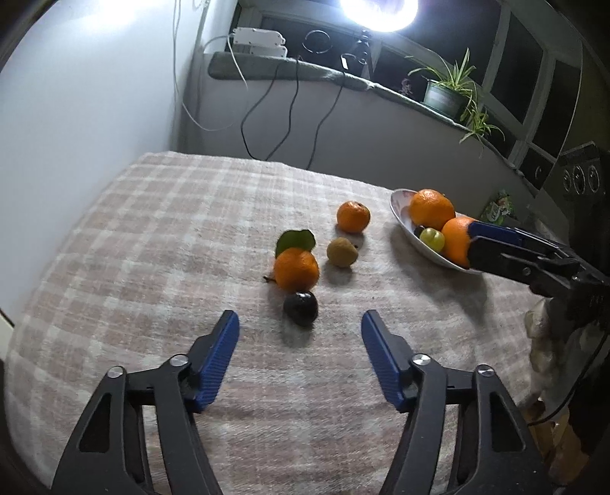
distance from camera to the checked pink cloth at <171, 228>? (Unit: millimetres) 209 millimetres
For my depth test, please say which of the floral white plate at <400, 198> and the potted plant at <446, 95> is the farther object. The potted plant
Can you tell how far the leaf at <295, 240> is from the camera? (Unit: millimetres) 188 millimetres
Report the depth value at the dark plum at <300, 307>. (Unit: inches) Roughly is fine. 6 inches
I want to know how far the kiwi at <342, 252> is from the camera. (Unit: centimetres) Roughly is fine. 21 centimetres
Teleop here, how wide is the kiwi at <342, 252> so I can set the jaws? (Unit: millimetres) 31 millimetres
